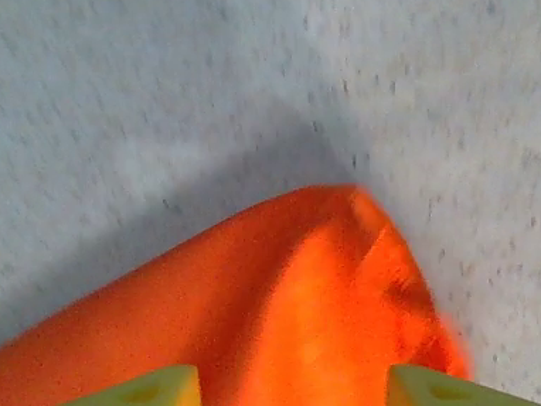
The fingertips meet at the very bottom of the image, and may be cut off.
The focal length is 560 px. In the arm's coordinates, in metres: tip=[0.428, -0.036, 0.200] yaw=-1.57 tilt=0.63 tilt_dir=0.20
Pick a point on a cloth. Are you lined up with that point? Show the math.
Cloth: pixel (305, 345)
Spot straight below the gripper: (342, 321)
Error right in the image ≈ -0.016 m
Error up in the image ≈ -0.010 m
Image right, in the arm's axes = (cos(yaw), sin(yaw)) = (cos(-1.57), sin(-1.57)) = (0.001, -1.000)
Image up, in the arm's axes = (-sin(yaw), cos(yaw)) = (1.000, 0.001)
Move = error right · image right + error up · image up = -0.016 · (0.001, -1.000) + (-0.010) · (1.000, 0.001) = (-0.010, 0.016) m
Target = tip + move = (0.428, -0.036) + (-0.010, 0.016) = (0.418, -0.020) m
Distance to move = √((-0.010)² + 0.016²) = 0.019 m
Lined up (within 0.02 m)? 0.019 < 0.02, so yes
